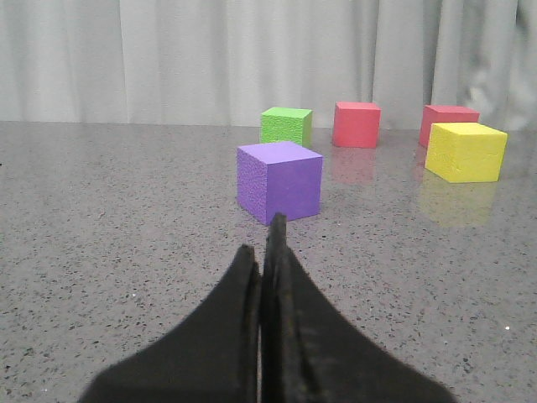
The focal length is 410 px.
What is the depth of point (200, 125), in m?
0.76
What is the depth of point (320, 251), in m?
0.33
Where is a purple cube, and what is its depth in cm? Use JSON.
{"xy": [278, 174], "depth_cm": 36.0}
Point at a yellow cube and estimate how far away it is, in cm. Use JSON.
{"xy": [465, 153], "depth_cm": 48.3}
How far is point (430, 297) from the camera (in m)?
0.28
